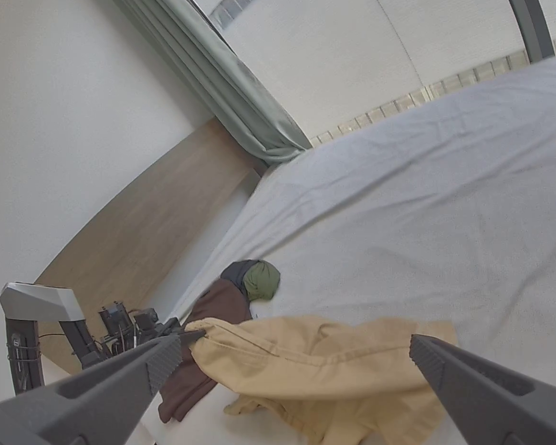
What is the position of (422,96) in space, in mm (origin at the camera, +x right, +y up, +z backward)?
(715, 626, -1021)

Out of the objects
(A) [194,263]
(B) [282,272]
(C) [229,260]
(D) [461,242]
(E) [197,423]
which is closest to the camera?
(D) [461,242]

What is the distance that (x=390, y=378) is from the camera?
0.238m

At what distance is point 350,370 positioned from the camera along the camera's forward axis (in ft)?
0.953

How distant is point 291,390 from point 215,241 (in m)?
1.057

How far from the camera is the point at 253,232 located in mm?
1008

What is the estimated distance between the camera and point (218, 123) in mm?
1403

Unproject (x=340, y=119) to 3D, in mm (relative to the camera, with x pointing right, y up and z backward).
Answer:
(347, 577, -1292)

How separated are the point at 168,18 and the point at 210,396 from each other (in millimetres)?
1672

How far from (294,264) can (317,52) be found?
3.521 ft

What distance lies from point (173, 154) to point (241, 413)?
3.781 feet

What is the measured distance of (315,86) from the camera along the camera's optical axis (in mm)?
1218

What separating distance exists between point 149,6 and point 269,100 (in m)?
0.905

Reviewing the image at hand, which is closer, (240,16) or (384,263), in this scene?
(384,263)

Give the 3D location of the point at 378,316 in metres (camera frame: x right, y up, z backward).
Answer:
(0.179, -0.171, -0.407)

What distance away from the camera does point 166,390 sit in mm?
563

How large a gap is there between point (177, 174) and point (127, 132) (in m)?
0.337

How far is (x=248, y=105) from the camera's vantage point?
129.7 centimetres

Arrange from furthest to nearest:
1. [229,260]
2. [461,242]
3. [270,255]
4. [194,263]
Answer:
[194,263], [229,260], [270,255], [461,242]

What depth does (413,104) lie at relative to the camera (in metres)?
1.067

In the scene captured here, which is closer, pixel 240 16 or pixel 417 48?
pixel 417 48

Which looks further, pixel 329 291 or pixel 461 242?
pixel 329 291

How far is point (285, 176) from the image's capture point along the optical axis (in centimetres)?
127.8
